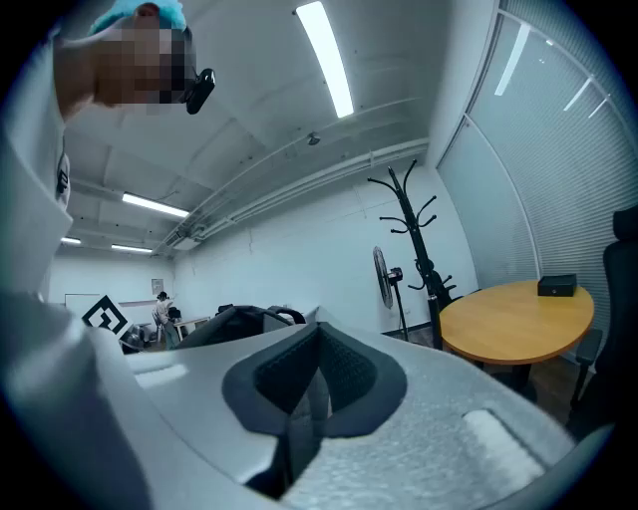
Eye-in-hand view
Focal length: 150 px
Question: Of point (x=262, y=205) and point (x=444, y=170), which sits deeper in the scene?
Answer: Point (x=262, y=205)

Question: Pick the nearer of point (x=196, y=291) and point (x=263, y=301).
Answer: Point (x=263, y=301)

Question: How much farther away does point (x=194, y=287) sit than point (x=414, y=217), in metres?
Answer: 2.87 metres

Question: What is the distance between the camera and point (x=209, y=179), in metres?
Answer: 2.44 metres

